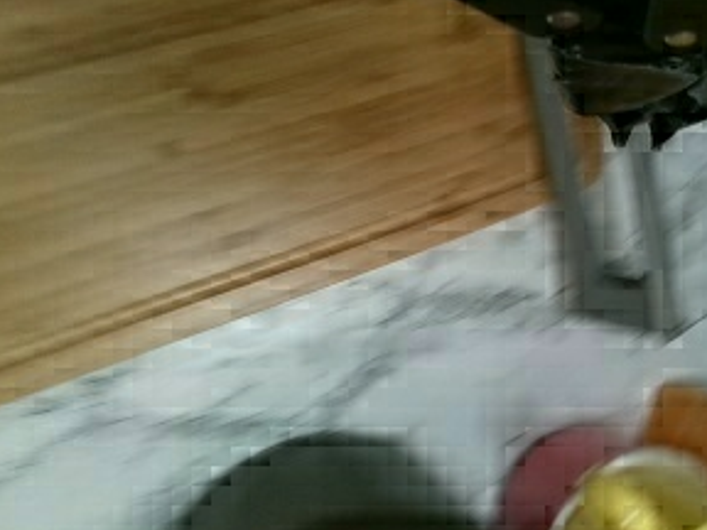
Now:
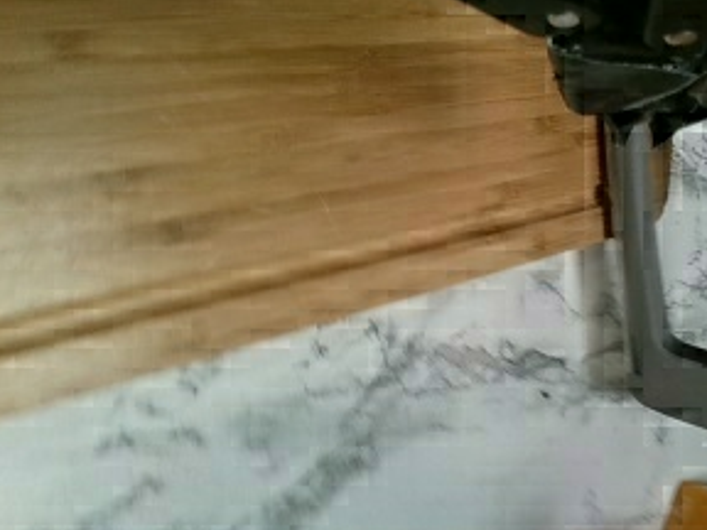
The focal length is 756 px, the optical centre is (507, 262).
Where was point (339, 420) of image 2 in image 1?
[362, 347]
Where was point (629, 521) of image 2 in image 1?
[609, 411]
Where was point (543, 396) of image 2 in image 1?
[521, 323]
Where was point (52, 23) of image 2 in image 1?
[158, 136]
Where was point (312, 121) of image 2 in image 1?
[312, 162]
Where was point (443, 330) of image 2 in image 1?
[433, 282]
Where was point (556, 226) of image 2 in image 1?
[501, 203]
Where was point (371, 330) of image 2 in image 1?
[379, 286]
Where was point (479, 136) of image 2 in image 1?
[431, 151]
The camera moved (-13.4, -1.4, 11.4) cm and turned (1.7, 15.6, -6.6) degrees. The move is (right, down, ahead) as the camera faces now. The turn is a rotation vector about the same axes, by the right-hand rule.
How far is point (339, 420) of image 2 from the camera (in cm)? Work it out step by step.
Same point in image 1: (362, 347)
Lens distortion: small
Without the rotation = (362, 347) rotated by (-1.7, -15.6, 6.6) degrees = (119, 348)
Disparity in x = 119 - 339 = -220 px
Pixels from centre = 119 - 507 = -388 px
Depth = (focal length * move right - pixels from centre * move ahead) / disparity = (756 * (-13.4) - (-388) * 11.4) / (-220) = (-10130.4 - (-4423.2)) / (-220) = -5707.2 / (-220) = 25.9 cm
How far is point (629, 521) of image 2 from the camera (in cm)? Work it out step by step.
Same point in image 1: (609, 411)
Lens distortion: small
Without the rotation = (609, 411) rotated by (-1.7, -15.6, 6.6) degrees = (383, 434)
Disparity in x = 383 - 629 = -246 px
Pixels from centre = 383 - 507 = -124 px
Depth = (focal length * move right - pixels from centre * move ahead) / disparity = (756 * (-13.4) - (-124) * 11.4) / (-246) = (-10130.4 - (-1413.6)) / (-246) = -8716.8 / (-246) = 35.4 cm
